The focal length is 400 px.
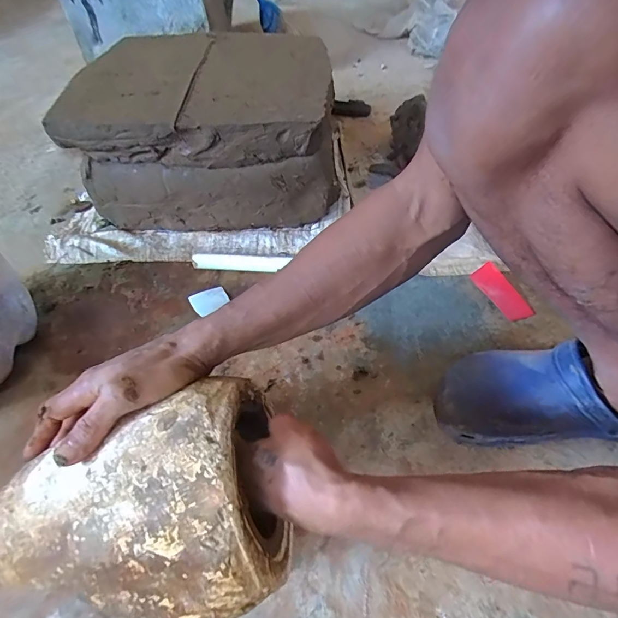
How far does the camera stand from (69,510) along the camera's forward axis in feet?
0.95

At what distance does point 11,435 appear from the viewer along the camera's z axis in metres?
0.48

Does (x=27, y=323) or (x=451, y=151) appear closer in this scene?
(x=451, y=151)

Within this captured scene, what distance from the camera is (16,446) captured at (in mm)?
478

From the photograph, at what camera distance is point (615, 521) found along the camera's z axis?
0.22m

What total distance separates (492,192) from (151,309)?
1.700 ft

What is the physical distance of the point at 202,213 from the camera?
67.3cm

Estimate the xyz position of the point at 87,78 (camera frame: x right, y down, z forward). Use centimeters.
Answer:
(-35.2, -36.7, 64.3)

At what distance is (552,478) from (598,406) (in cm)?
19.6

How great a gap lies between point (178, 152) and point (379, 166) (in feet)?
1.37

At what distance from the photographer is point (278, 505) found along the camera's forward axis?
0.966 ft

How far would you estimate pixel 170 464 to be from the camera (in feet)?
0.90

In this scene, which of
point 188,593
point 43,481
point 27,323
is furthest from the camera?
point 27,323

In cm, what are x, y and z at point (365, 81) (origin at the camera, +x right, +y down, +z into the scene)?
(16.4, -66.1, 117.6)

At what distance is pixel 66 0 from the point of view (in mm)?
1059

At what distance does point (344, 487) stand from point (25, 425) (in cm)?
43.4

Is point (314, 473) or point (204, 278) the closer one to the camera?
point (314, 473)

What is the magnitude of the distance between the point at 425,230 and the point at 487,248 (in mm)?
341

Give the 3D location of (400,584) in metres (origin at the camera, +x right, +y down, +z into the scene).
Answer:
(0.085, 0.256, 0.375)

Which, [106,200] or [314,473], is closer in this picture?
[314,473]

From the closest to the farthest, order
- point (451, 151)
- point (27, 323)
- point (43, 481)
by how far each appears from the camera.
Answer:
point (451, 151) < point (43, 481) < point (27, 323)

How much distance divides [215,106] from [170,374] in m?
0.45

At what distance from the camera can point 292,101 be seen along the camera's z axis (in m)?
0.61
